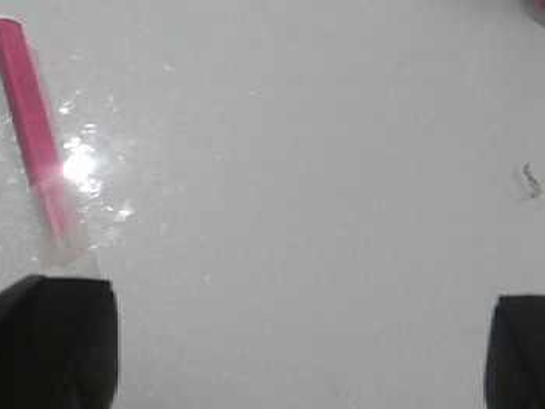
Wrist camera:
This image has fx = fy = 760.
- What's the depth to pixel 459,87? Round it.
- approx. 0.36 m
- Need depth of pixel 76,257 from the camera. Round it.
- approx. 0.34 m
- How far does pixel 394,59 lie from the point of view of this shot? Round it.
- approx. 0.37 m
